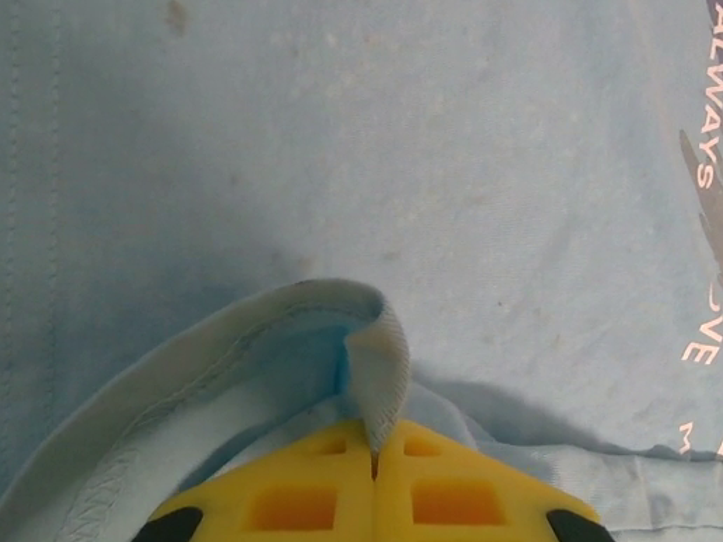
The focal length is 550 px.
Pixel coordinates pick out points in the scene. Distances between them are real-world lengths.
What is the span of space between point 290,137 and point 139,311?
49 mm

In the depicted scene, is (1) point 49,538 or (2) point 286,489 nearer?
(2) point 286,489

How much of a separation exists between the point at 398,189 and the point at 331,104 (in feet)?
0.089

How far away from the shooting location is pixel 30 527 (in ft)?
0.321

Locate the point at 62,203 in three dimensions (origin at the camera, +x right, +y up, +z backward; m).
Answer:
(-0.055, 0.012, -0.101)

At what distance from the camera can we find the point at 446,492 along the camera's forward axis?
72 mm

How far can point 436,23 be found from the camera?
5.41 inches

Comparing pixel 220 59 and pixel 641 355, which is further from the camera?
pixel 641 355

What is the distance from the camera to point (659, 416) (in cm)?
20.4

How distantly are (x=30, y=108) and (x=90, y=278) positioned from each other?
0.106 feet

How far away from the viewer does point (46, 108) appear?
0.321ft

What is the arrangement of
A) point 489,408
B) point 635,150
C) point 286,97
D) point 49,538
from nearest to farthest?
point 49,538 → point 286,97 → point 489,408 → point 635,150

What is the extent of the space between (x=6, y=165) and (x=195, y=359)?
1.89 inches

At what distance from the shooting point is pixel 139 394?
0.102 m

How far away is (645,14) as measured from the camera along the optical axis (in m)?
0.177

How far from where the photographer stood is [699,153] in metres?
0.201

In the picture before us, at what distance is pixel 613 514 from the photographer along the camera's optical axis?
182 mm

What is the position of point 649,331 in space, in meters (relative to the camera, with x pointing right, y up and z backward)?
(0.102, -0.021, -0.194)

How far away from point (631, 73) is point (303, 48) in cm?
11.7

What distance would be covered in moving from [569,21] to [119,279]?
5.67 inches

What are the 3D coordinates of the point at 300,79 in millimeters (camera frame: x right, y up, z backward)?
(-14, 43, -121)

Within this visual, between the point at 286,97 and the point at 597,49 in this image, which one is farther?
the point at 597,49

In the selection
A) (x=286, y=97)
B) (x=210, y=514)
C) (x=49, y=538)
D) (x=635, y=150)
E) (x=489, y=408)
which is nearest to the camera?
(x=210, y=514)
